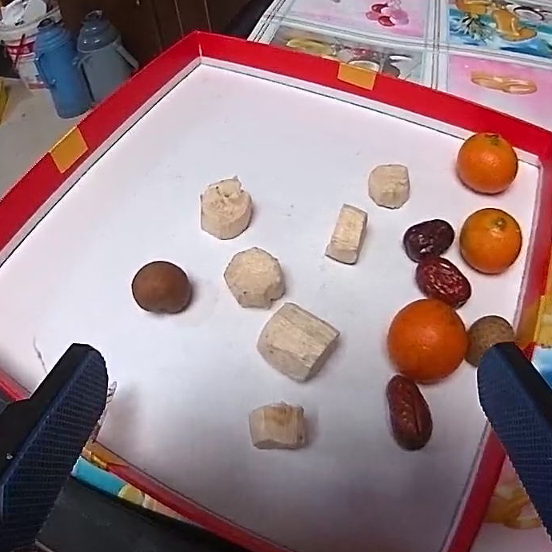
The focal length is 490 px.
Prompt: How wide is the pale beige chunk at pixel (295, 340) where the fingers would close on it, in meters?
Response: Something like 0.028 m.

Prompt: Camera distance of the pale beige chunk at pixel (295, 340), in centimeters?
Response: Estimated at 19.1 cm.

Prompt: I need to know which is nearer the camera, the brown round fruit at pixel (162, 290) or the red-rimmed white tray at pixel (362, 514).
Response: The red-rimmed white tray is closer.

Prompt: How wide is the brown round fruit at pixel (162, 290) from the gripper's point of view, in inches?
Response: roughly 1.1 in

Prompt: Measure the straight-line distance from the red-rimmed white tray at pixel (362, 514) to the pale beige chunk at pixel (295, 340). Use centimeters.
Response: ~7.5 cm

